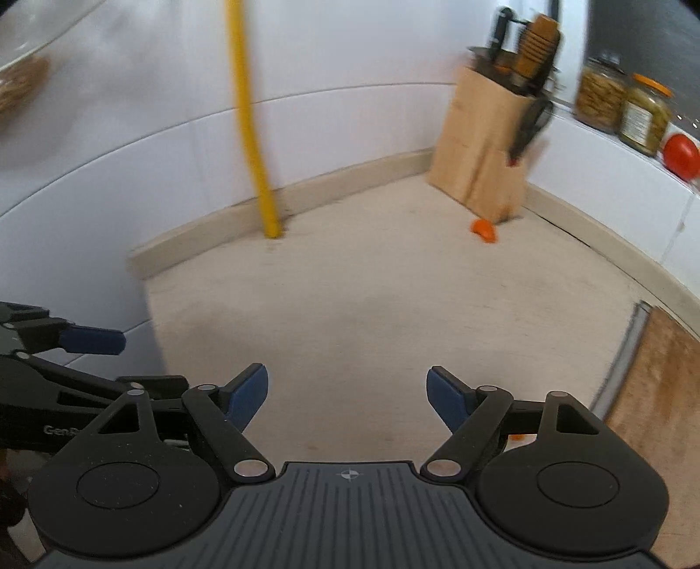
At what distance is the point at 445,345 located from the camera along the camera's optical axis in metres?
0.29

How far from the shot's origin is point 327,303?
1.098ft

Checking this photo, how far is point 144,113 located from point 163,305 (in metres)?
0.22

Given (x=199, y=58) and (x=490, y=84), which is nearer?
(x=199, y=58)

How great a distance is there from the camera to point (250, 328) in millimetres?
310

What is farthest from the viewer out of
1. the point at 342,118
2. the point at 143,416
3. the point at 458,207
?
the point at 458,207

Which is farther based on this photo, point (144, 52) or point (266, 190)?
point (266, 190)

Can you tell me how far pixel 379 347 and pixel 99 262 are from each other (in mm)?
360

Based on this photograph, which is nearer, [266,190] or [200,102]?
[200,102]

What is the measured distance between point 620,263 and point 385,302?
37.7cm

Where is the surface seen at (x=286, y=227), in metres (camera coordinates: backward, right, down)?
(-0.436, -0.086, -0.094)

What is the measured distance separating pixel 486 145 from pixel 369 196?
0.20 metres

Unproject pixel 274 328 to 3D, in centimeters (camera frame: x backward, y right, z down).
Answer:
(-31.1, -7.3, 3.1)

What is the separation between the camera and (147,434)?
60 millimetres

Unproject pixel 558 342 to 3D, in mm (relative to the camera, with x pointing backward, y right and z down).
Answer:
(-287, 216, 47)

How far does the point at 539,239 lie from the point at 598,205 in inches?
4.73

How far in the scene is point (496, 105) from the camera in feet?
1.10

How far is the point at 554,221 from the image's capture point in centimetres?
44.3

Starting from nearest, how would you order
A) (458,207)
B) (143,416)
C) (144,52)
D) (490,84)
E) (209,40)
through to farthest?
(143,416), (144,52), (209,40), (490,84), (458,207)

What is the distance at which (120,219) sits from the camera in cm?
31.8

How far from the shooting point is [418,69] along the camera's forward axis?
0.43 meters

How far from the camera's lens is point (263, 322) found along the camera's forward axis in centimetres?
31.6

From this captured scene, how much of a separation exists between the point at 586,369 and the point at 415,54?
1.655 ft
